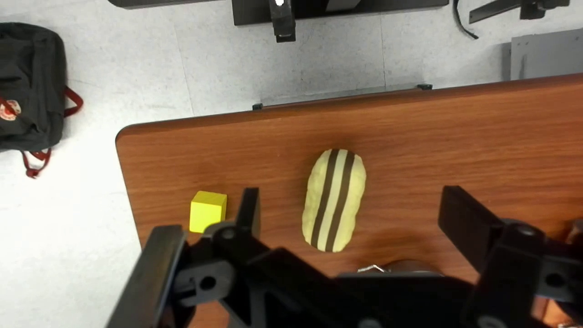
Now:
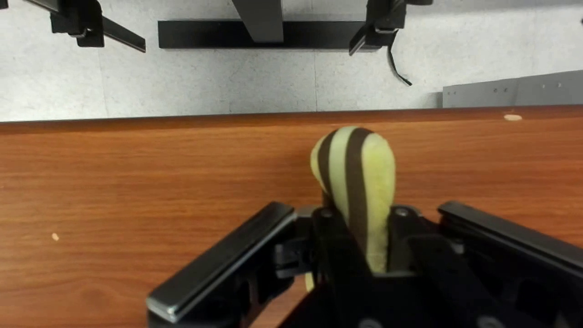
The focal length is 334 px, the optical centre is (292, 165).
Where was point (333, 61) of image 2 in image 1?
[399, 22]
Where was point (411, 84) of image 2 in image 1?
[476, 38]
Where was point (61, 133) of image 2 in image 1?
[320, 115]
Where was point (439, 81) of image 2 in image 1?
[504, 32]
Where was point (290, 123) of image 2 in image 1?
[490, 94]
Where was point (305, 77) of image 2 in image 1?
[372, 40]
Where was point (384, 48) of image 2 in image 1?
[450, 4]
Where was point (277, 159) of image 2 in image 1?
[479, 121]
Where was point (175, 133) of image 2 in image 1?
[404, 109]
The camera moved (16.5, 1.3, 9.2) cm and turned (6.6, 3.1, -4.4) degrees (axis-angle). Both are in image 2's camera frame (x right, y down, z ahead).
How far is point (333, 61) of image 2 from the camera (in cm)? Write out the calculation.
Match in image 1: (399, 22)
Lens distortion: small
Without the rotation = (399, 22) rotated by (-6.6, -3.1, 4.4) degrees = (384, 75)
Shift in x = 384 − 333 = 51 px
Pixels from centre = 384 − 292 = 92 px
Depth = (focal length × move right − pixels from centre × move ahead) / shift = (334 × 16.5 − 92 × 9.2) / 51 = (5511 − 846.4) / 51 = 4664.6 / 51 = 91.5 cm
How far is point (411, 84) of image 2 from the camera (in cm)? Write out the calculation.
Match in image 1: (476, 38)
Lens distortion: small
Without the rotation = (476, 38) rotated by (-6.6, -3.1, 4.4) degrees = (455, 96)
Shift in x = 455 − 411 = 44 px
Pixels from centre = 455 − 292 = 163 px
Depth = (focal length × move right − pixels from centre × move ahead) / shift = (334 × 16.5 − 163 × 9.2) / 44 = (5511 − 1499.6) / 44 = 4011.4 / 44 = 91.2 cm
